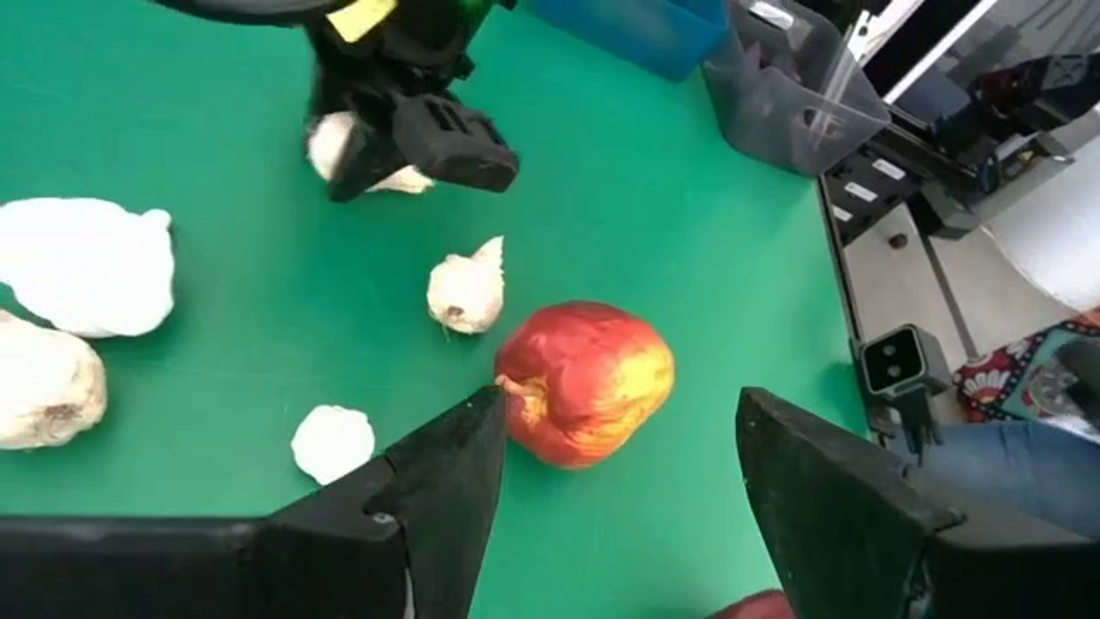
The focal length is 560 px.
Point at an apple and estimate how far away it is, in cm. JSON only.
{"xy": [585, 382], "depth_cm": 23.0}
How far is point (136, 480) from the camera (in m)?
0.211
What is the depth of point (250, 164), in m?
0.307
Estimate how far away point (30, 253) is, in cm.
20.5
